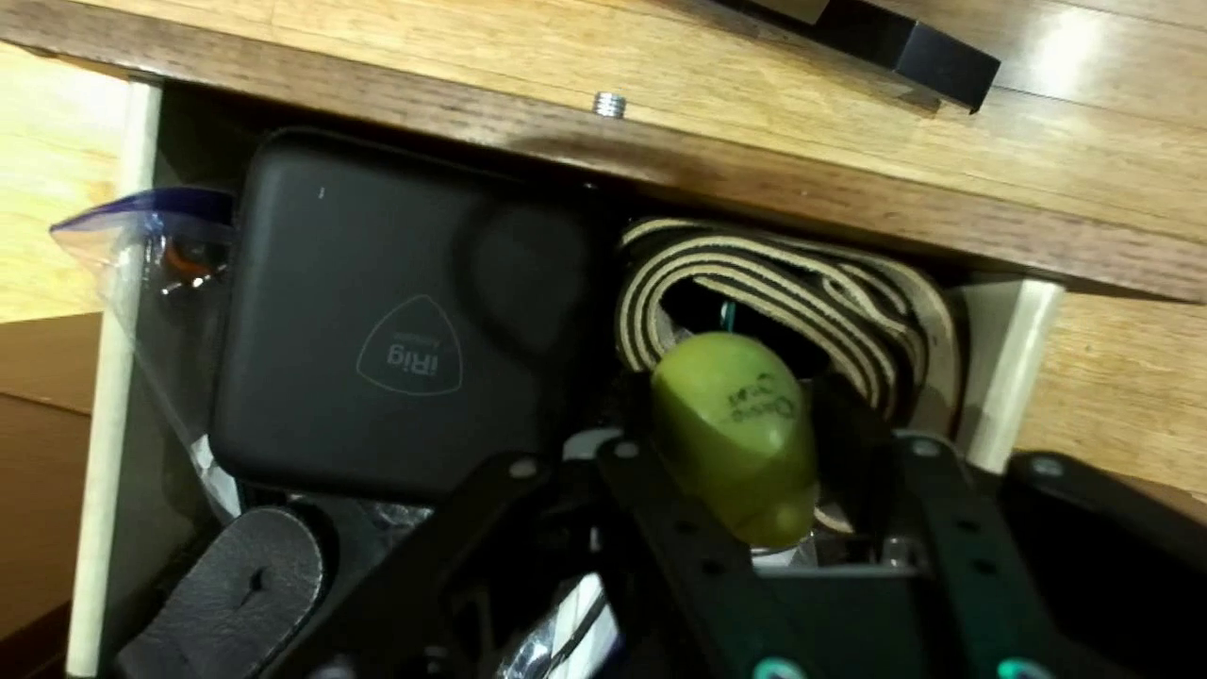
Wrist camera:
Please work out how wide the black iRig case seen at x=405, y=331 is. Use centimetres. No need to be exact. Just about 12cm.
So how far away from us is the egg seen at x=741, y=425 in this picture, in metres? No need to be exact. I'd estimate 0.15m.
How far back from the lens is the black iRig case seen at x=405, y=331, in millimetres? Looks like 221mm.
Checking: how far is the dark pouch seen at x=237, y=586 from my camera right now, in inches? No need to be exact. It's 10in away.
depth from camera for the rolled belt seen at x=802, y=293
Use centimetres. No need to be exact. About 24cm from the camera.
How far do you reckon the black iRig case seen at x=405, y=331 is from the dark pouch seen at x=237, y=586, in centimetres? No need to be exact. The distance is about 12cm.
